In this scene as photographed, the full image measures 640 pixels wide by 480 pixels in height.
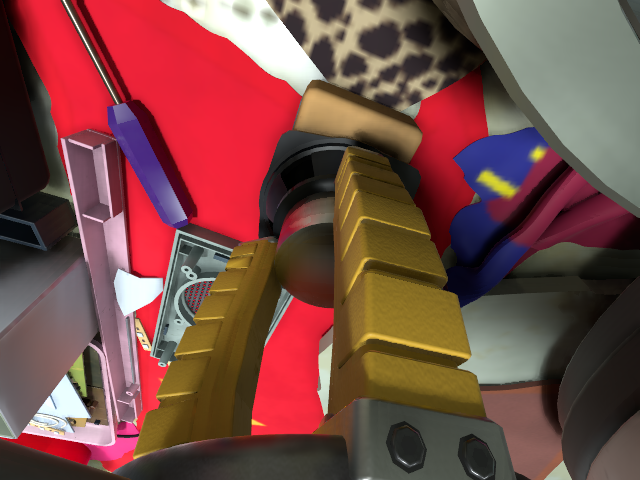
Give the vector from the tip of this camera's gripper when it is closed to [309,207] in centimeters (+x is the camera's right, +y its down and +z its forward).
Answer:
(-1.0, -1.5, -1.6)

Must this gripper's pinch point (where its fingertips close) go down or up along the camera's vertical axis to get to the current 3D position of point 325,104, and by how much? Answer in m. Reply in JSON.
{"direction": "up", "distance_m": 0.062}

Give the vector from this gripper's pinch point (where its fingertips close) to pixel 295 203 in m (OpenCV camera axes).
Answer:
(-0.016, -0.018, -0.004)

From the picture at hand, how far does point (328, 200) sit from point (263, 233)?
6.1 centimetres

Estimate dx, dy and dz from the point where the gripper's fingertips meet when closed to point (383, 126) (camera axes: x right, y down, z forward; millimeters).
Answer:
(24, -54, 1)

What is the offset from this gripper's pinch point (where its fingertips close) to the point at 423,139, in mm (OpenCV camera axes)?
(53, -58, 33)

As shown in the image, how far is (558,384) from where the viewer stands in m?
0.279

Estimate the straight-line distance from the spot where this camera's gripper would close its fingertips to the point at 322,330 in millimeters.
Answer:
158

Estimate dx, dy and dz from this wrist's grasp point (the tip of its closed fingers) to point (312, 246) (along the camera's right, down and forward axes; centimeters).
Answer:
(-0.8, 0.1, -2.2)

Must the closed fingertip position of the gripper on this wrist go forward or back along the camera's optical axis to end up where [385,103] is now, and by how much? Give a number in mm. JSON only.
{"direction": "forward", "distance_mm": 23}

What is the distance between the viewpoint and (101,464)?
1.654 ft

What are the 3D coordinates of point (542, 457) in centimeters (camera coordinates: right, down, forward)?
(26.7, 26.1, 37.3)

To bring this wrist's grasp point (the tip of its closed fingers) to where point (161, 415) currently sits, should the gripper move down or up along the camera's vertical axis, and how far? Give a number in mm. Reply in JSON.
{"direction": "down", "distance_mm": 45}

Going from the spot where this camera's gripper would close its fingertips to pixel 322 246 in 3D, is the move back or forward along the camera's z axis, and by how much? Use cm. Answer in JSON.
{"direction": "back", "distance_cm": 2.2}

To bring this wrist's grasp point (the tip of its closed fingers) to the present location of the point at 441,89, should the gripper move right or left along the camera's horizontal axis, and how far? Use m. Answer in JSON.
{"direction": "right", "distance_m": 0.056}

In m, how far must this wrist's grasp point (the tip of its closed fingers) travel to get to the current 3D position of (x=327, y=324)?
0.150

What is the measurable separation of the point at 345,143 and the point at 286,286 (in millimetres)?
70

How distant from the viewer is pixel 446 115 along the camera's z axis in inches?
6.47

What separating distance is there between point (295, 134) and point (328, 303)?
0.077 meters

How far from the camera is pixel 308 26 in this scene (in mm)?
146
